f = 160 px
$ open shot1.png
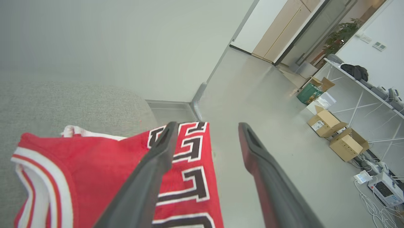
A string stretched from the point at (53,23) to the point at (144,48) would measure 27.0cm.
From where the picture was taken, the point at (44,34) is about 43.7cm away.
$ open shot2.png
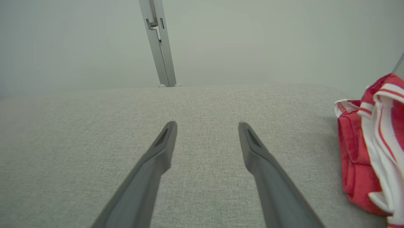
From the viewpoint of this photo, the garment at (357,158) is 16.0cm away.
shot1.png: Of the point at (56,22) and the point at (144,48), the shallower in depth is the point at (56,22).
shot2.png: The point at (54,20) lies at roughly 57.1cm from the camera.
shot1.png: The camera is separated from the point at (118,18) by 49.7cm.
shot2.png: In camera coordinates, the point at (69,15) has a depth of 56.2cm.
